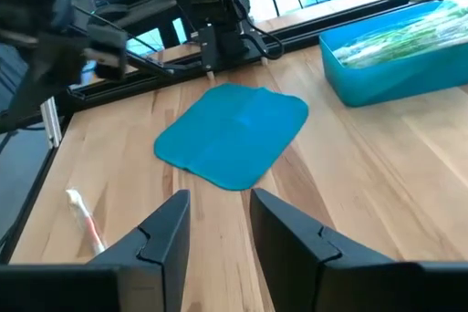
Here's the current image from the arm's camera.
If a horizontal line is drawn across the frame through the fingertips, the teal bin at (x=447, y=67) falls above it.
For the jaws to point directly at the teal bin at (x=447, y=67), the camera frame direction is up.
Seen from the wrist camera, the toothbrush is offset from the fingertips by 186 millimeters to the left.
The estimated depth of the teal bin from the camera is 369 millimeters.
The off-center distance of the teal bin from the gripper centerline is 304 millimeters to the right.
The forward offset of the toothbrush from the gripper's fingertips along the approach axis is 277 millimeters.
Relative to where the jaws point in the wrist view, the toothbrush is 167 millimeters down.
